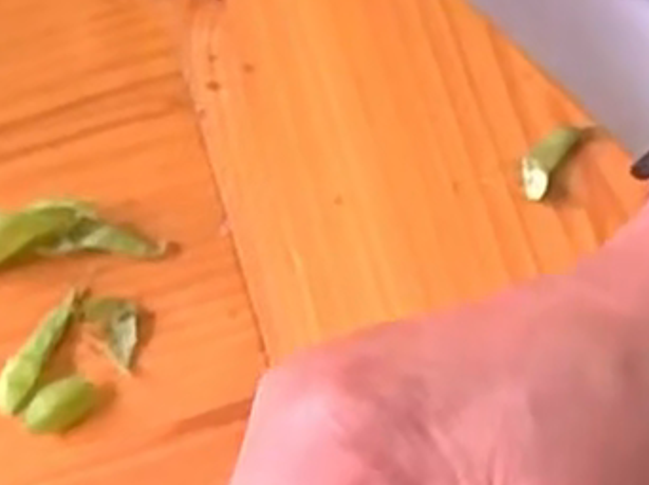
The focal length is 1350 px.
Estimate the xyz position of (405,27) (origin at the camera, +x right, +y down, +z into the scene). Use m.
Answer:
(0.022, -0.058, 0.361)

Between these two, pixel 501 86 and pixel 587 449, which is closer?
pixel 587 449

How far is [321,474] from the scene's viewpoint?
0.215 metres

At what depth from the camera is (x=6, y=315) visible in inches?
13.03

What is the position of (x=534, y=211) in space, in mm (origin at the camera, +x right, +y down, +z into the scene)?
(52, -8, 334)

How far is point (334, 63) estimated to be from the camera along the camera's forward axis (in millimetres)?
358

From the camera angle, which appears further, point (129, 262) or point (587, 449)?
point (129, 262)

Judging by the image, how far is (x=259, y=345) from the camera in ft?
1.063

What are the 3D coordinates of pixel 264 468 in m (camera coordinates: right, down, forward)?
(-0.010, 0.037, 0.219)

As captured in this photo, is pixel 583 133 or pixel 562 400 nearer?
pixel 562 400

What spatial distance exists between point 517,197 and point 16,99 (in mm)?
134

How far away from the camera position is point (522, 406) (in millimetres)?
216

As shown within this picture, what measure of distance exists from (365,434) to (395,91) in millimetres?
153

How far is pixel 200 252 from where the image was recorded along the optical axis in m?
0.335

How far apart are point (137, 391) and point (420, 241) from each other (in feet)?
0.254

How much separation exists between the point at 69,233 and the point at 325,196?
64mm

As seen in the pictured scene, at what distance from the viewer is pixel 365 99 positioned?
35.2 centimetres

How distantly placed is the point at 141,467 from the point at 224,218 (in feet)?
0.216

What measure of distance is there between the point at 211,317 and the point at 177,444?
33mm

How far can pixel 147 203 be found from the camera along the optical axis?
342 millimetres

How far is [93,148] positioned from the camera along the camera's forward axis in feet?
1.148
